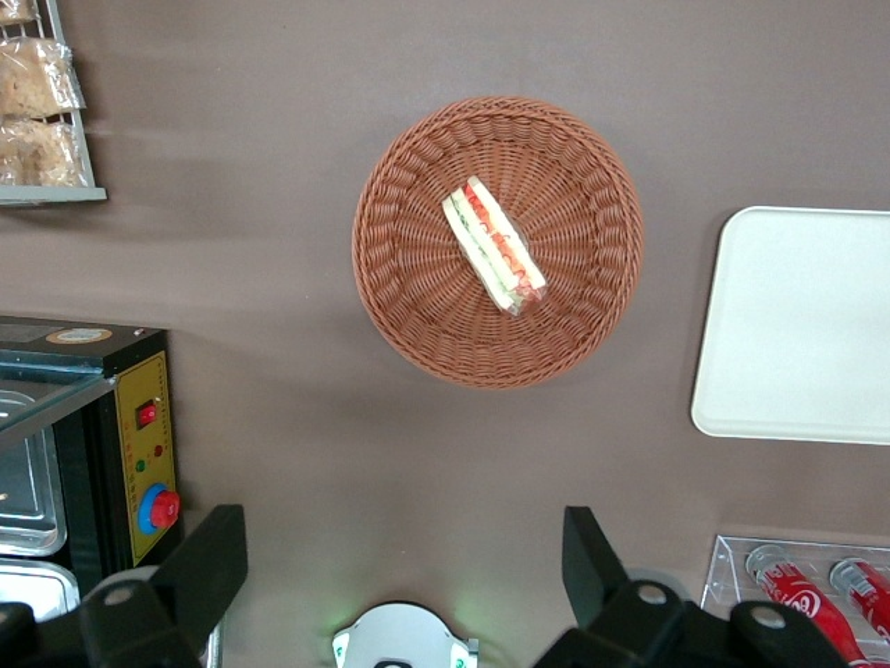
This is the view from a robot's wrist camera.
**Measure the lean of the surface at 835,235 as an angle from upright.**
90 degrees.

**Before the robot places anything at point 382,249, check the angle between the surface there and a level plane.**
56 degrees.

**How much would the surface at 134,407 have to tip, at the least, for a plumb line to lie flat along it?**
1 degree.

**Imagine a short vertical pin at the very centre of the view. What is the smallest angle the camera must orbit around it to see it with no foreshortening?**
75 degrees.

